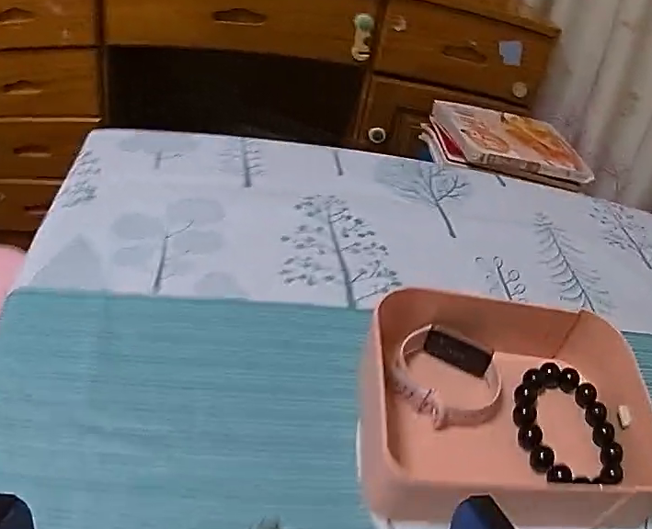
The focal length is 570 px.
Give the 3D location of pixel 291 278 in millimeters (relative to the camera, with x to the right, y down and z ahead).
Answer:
(-24, 10, 385)

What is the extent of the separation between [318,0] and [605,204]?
24.12 inches

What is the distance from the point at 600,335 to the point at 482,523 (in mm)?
298

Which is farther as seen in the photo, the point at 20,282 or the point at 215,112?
the point at 215,112

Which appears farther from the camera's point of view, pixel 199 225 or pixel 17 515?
pixel 199 225

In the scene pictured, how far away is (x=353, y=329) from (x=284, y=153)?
0.213 metres

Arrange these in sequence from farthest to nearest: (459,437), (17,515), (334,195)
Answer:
(334,195) → (459,437) → (17,515)

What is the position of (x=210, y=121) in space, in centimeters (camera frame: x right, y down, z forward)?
(-24.9, -32.5, 122.4)

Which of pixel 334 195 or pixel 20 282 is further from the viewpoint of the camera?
pixel 334 195

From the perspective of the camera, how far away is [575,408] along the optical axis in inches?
13.46

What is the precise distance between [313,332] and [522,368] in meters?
0.142

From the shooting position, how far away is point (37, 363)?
11.56 inches

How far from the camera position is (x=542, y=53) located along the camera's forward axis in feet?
3.263

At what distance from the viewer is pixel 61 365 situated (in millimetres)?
296

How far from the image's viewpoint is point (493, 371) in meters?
0.335

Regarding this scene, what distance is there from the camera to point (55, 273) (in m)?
0.350

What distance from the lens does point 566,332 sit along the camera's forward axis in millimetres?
354

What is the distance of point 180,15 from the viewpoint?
0.926 m

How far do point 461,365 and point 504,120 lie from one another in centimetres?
70.6

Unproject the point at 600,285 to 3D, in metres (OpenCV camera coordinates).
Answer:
(0.242, 0.010, 0.458)

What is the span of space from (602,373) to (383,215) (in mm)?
211

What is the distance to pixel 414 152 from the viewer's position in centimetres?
113.4

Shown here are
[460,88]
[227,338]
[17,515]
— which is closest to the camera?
[17,515]
